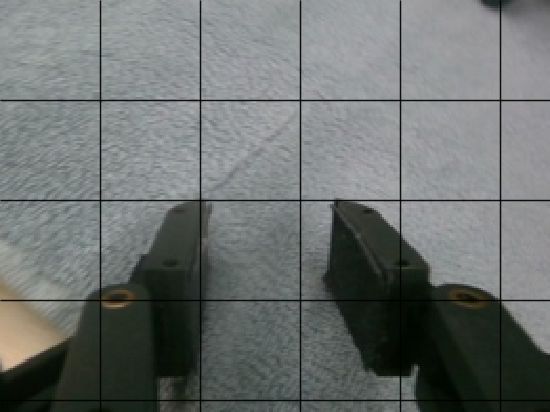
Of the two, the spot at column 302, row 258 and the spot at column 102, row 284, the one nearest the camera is the spot at column 102, row 284.
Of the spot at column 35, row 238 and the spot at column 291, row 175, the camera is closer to the spot at column 35, row 238.
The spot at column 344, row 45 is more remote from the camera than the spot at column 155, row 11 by 3.9 centimeters.
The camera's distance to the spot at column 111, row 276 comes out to 9.5 centimeters.
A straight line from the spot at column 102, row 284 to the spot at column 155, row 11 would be 12.9 centimeters long.
